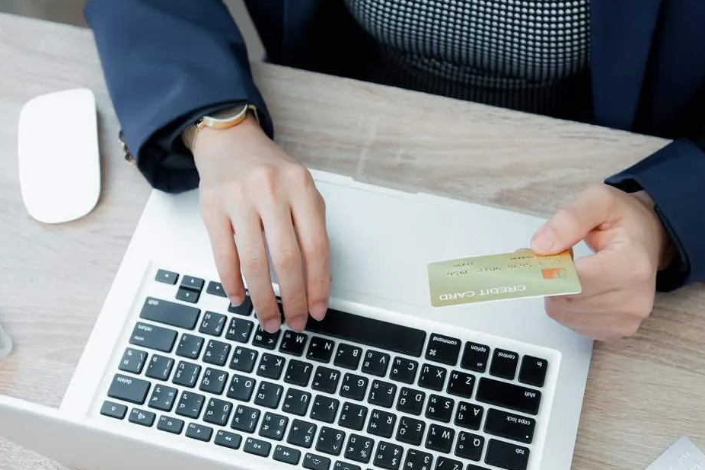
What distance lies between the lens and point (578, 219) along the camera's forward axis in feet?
1.77

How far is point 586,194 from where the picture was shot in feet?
1.92

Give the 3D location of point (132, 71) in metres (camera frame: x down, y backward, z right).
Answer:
(-0.15, -0.70, -0.20)

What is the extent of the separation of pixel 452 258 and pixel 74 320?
33 centimetres

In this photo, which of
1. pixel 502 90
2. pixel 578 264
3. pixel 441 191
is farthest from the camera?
pixel 502 90

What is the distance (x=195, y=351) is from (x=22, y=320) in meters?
0.17

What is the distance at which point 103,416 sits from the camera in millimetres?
574

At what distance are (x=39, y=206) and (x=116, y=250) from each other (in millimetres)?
87

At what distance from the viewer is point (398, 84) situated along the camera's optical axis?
102cm

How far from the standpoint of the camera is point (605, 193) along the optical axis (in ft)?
1.93

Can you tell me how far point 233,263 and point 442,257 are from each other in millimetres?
175

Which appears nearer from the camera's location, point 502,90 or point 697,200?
point 697,200

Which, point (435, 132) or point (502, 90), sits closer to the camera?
point (435, 132)

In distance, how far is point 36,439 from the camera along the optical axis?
0.54 metres

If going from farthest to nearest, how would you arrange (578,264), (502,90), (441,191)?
(502,90), (441,191), (578,264)

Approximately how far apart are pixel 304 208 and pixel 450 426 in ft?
0.68

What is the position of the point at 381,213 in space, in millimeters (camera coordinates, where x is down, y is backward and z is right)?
(-19, -657, 26)

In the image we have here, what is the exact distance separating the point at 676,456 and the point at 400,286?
0.82ft

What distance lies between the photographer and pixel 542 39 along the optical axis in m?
0.79

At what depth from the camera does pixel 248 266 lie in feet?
1.93

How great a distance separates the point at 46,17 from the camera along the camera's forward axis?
61.9 inches

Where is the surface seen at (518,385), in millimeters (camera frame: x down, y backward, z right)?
(115, -573, 127)

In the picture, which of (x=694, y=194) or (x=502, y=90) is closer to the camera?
(x=694, y=194)
